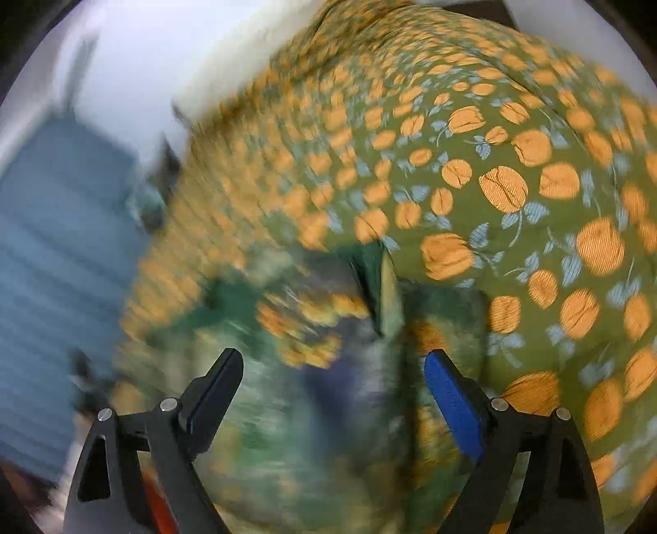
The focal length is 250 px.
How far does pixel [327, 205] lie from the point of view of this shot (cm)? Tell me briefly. The camera is 34.2 cm from pixel [327, 205].
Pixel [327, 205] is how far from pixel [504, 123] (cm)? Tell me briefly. Straight line: 26.4 cm.
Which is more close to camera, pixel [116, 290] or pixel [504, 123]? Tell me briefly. It's pixel [504, 123].
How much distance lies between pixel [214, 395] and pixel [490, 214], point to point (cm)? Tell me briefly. approx 24.7 cm
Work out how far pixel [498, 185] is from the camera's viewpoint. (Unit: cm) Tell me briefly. About 19.6 cm from the camera.
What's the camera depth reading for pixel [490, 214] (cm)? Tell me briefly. About 19.6 cm.
